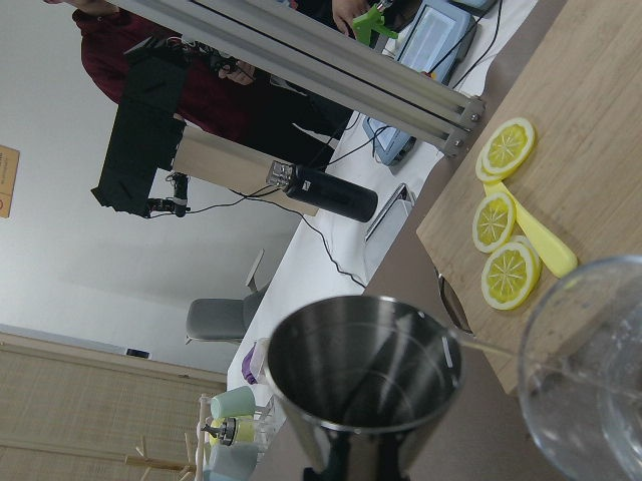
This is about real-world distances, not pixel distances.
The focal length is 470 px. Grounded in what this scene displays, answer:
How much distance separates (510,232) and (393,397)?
24.6 centimetres

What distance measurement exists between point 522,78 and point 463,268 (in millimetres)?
199

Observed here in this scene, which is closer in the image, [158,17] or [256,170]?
[158,17]

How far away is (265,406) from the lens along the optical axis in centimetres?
119.1

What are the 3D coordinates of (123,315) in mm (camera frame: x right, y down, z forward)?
(-1218, 444, 2876)

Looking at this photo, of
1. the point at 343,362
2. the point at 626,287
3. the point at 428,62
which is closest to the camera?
the point at 626,287

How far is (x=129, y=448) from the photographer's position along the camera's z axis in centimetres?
190.1

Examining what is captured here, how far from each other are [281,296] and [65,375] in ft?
4.056

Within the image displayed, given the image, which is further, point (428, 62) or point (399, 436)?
point (428, 62)

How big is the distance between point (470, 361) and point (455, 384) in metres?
0.282

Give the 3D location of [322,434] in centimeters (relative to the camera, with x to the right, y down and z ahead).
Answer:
(0.0, 6.9, 16.9)

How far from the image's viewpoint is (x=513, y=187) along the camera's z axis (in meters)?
0.433

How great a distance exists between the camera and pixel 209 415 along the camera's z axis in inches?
43.30

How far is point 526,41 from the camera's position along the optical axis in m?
0.493

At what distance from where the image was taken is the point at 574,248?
13.93 inches

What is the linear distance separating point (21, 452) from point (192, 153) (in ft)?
4.622

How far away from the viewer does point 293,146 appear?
5.675ft

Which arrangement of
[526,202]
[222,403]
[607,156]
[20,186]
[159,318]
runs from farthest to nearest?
[159,318]
[20,186]
[222,403]
[526,202]
[607,156]

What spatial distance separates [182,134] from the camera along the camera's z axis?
3.712ft

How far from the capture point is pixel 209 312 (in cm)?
207.1

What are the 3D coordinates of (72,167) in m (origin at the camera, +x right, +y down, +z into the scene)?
(-1.295, -0.393, 2.426)

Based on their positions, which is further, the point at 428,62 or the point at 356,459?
the point at 428,62

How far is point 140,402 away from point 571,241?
6.816 feet
